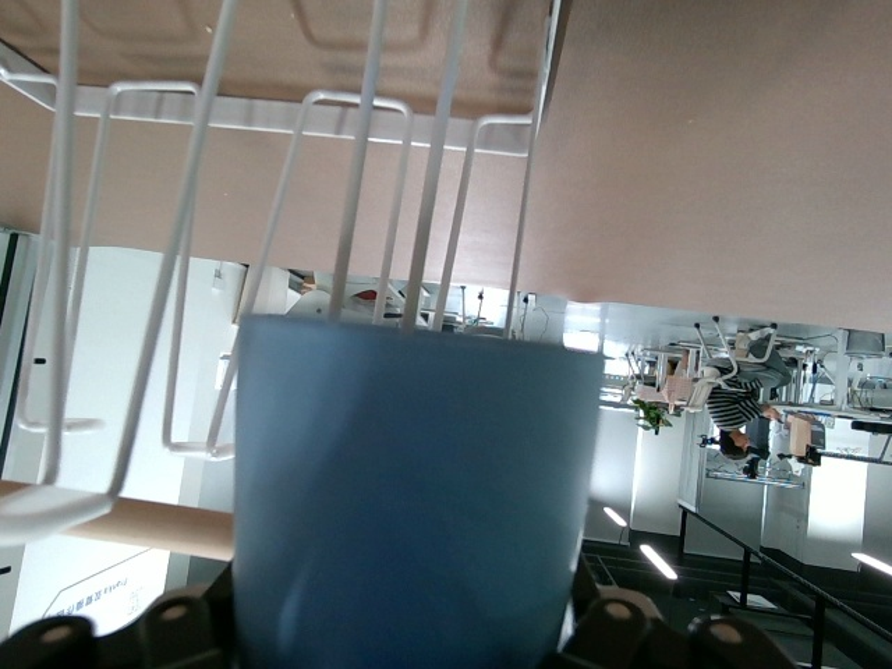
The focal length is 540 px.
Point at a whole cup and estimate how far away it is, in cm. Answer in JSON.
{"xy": [413, 467], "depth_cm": 8.5}
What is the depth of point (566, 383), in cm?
9.2
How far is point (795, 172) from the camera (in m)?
0.245
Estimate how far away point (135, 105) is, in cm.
24.2
